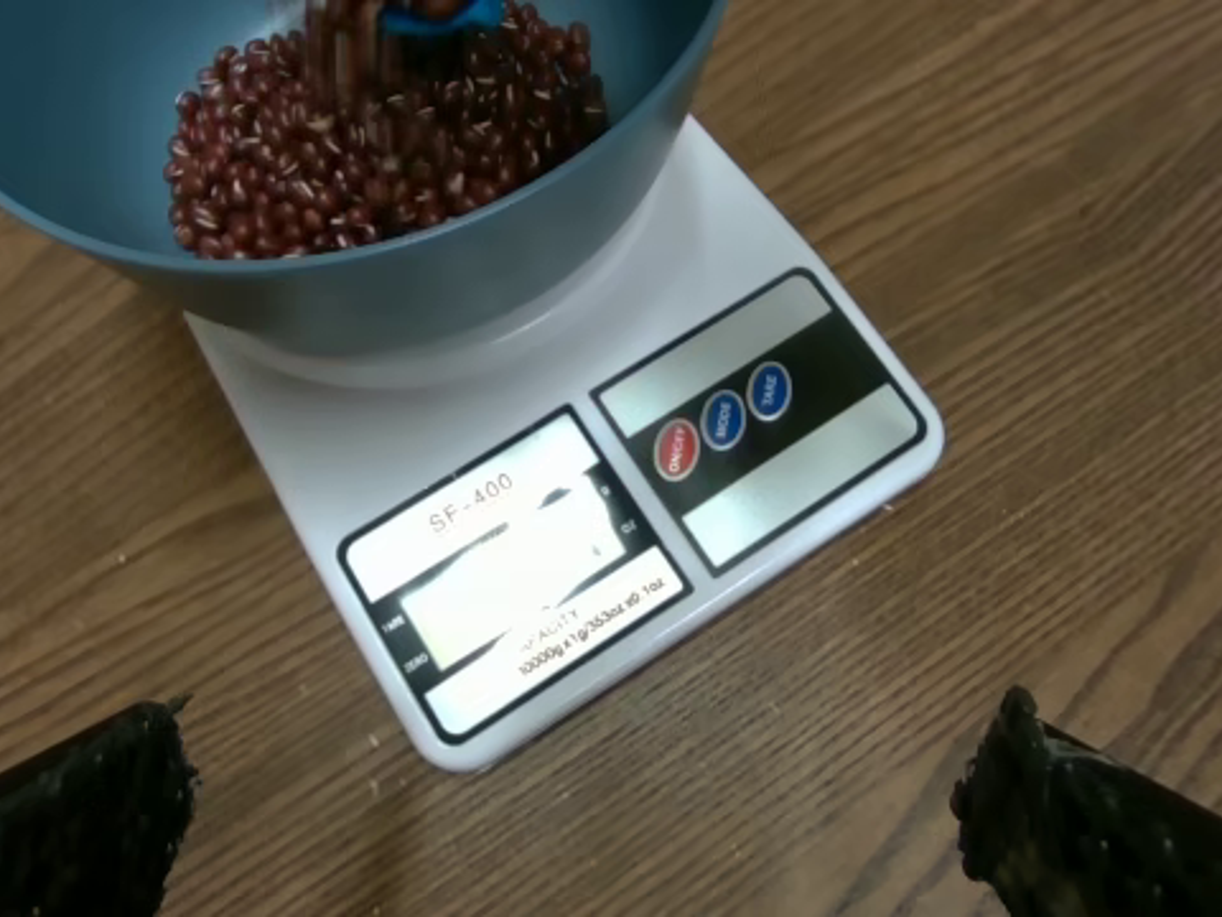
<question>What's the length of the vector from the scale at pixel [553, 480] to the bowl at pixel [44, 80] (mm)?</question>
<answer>149</answer>
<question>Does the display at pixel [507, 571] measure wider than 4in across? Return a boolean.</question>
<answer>False</answer>
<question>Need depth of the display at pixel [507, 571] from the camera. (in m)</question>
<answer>0.198</answer>
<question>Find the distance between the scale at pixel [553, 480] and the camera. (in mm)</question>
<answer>204</answer>
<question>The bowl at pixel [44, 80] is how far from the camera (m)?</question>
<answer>0.187</answer>
